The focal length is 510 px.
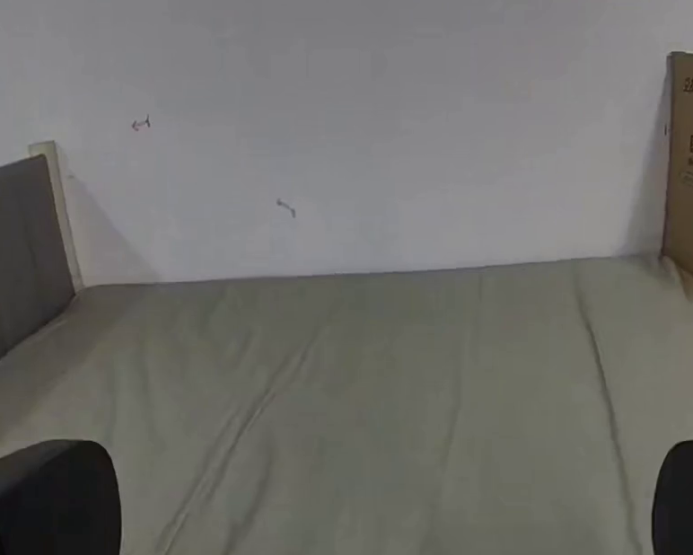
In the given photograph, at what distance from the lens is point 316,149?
3.621 feet

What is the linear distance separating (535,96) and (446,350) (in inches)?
23.83

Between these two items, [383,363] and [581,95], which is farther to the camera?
[581,95]

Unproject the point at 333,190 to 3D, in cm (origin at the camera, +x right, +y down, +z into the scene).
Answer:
(-3.0, -19.4, 113.7)

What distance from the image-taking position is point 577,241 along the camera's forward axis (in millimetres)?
1145

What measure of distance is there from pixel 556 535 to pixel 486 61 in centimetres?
91.9

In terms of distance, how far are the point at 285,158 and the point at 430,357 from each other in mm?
566

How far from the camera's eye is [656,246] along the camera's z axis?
1.135m

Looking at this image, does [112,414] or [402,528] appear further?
[112,414]

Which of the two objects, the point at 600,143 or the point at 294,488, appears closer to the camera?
the point at 294,488

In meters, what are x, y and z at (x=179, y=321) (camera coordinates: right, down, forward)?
(-0.342, 0.096, 1.014)

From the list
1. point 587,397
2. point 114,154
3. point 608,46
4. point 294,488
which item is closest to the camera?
point 294,488

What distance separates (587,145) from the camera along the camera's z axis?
105.6 centimetres

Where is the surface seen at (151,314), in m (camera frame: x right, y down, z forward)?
(-0.420, 0.087, 1.056)

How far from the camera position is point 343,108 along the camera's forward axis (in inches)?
41.87

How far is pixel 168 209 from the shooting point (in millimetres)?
1181

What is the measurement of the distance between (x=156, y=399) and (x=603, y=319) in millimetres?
780

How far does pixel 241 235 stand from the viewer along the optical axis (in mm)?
1193

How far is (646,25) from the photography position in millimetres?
929

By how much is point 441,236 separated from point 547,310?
331mm

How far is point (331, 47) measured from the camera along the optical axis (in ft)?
3.324

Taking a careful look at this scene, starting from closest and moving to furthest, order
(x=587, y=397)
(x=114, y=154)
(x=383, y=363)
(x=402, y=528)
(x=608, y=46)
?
1. (x=402, y=528)
2. (x=587, y=397)
3. (x=383, y=363)
4. (x=608, y=46)
5. (x=114, y=154)

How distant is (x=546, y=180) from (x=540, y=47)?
30.5cm
